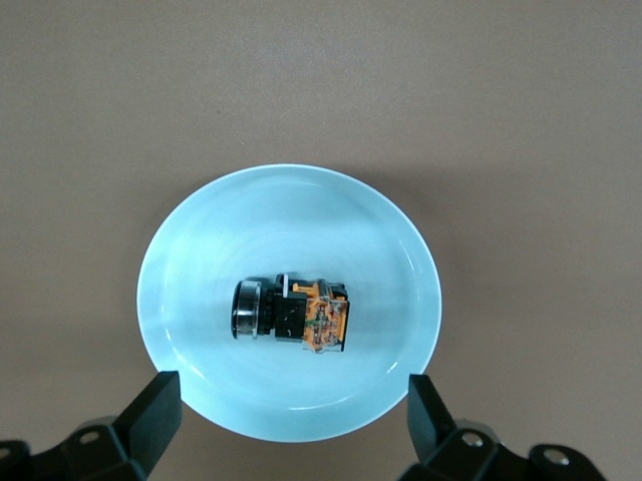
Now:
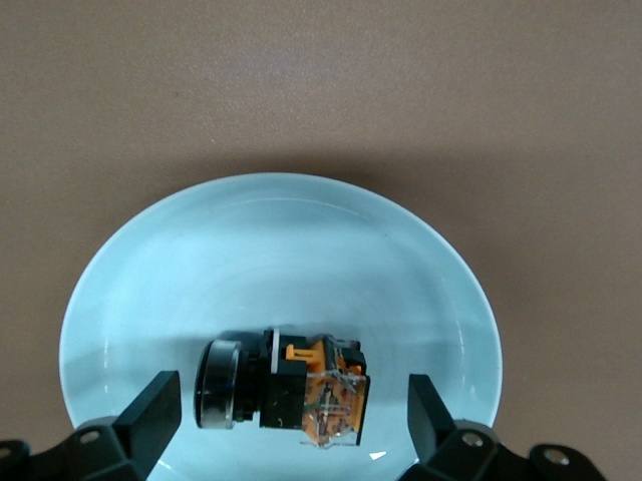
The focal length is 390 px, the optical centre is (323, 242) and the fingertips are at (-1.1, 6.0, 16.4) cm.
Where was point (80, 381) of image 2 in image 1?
[149, 309]
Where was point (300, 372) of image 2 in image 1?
[302, 297]
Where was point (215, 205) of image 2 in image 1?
[243, 187]
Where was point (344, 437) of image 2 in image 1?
[333, 345]
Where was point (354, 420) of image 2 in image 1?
[339, 332]
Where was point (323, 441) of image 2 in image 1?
[318, 348]
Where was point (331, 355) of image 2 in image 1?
[323, 290]
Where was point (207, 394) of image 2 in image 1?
[240, 314]
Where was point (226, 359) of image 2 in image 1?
[251, 292]
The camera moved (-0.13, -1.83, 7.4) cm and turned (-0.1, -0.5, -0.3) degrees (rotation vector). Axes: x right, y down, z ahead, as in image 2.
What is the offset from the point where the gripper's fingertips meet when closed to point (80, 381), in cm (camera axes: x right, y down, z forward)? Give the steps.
Match in image 1: (149, 309)
Lens distortion: small
Without the rotation = (149, 309) rotated by (0.1, 0.5, 0.3) degrees = (153, 307)
Parallax in y = 307 − 381 = -74 px
Pixels from centre = 307 − 242 = 65 px
Depth = (focal length × move down − pixels from centre × move ahead) / parallax = (390 × (-1.83) − 65 × 7.4) / (-74) = (-713.7 − 481) / (-74) = -1194.7 / (-74) = 16.1 cm
Right of the camera ≈ -10.1 cm
Down from the camera ≈ 5.9 cm
From the fingertips = (right, down, depth) − fingertips = (-10.1, 5.9, 16.1) − (-1.1, 6.0, 16.4) = (-9.0, -0.1, -0.3) cm
Between the fingers? no
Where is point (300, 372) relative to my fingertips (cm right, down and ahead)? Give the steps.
Match in image 1: (302, 297)
Lens distortion: small
Without the rotation = (302, 297) rotated by (0.1, 0.5, 0.3) degrees = (305, 296)
Parallax in y = 296 − 372 = -76 px
Pixels from centre = 296 − 242 = 54 px
Depth = (focal length × move down − pixels from centre × move ahead) / parallax = (390 × (-1.83) − 54 × 7.4) / (-76) = (-713.7 − 399.6) / (-76) = -1113.3 / (-76) = 14.6 cm
Right of the camera = (x − centre x) × depth / focal length = (300 − 323) × 14.6 / 390 = -0.9 cm
Down from the camera = (y − centre y) × depth / focal length = (372 − 242) × 14.6 / 390 = 4.9 cm
From the fingertips = (right, down, depth) − fingertips = (-0.9, 4.9, 14.6) − (-1.1, 6.0, 16.4) = (0.2, -1.1, -1.8) cm
Between the fingers? maybe
